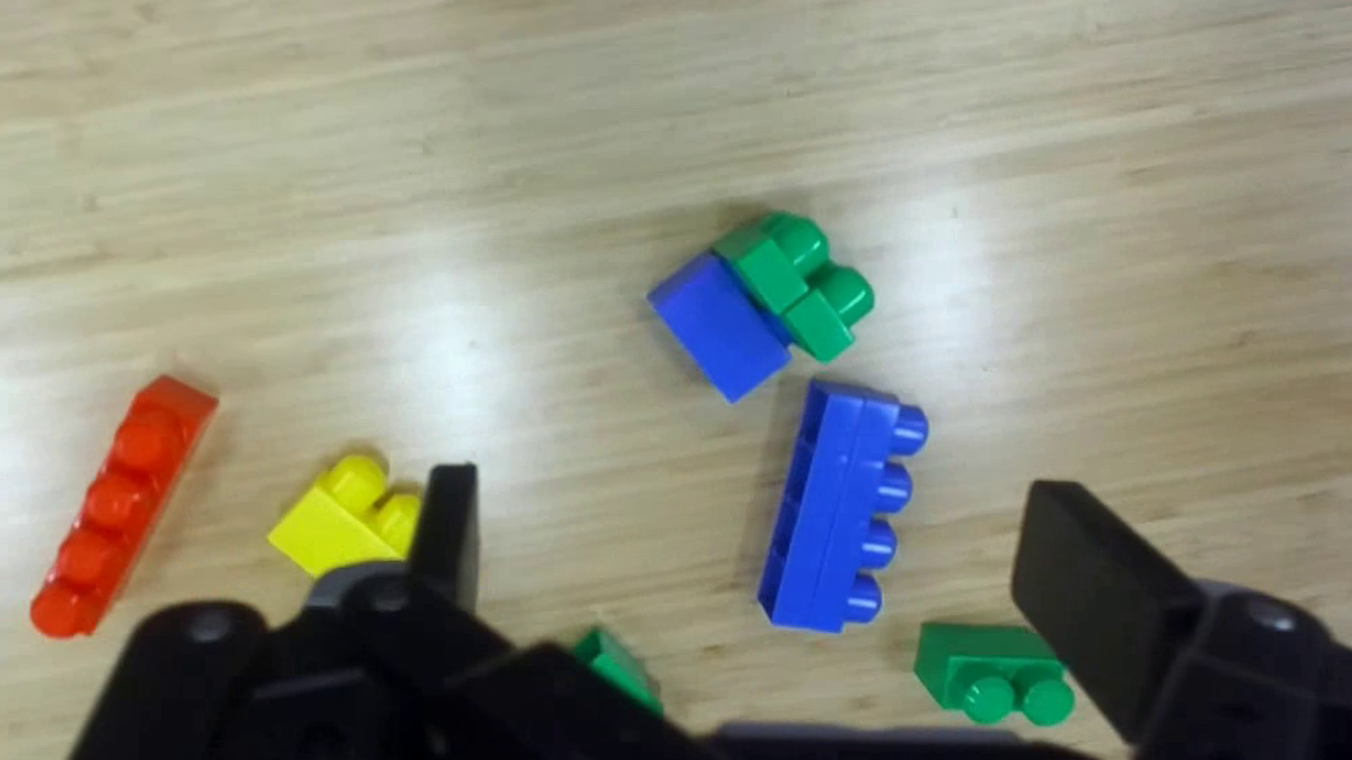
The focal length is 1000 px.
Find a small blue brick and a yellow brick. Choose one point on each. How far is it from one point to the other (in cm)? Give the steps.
Small blue brick: pixel (706, 309), depth ≈ 48.0 cm
Yellow brick: pixel (348, 527), depth ≈ 49.0 cm
Difference in the image plane ≈ 20.4 cm
Depth difference = 49.0 - 48.0 = 1.0 cm
Total distance = sqrt(difference in the image plane^2 + depth difference^2) = sqrt(20.4^2 + 1.0^2) = 20.4 cm
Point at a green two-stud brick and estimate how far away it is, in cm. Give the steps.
Location: (802, 288)
Edge pixels: (767, 309), (828, 253)
Span in the image = sqrt((828 - 767)^2 + (309 - 253)^2) = 83 px
True span ≈ 3.8 cm
Depth = focal length * true span / span in the image = 1000 * 3.8 / 83 = 45.8 cm
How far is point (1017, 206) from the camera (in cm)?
50.9
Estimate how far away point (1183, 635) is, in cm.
12.0
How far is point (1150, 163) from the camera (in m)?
0.508
